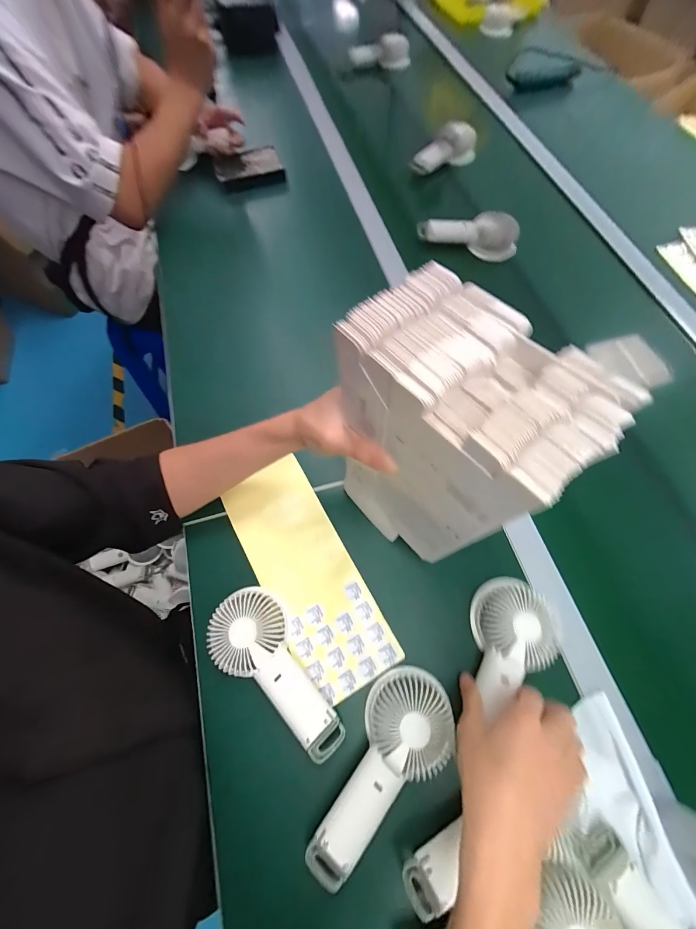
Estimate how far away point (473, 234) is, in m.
0.613
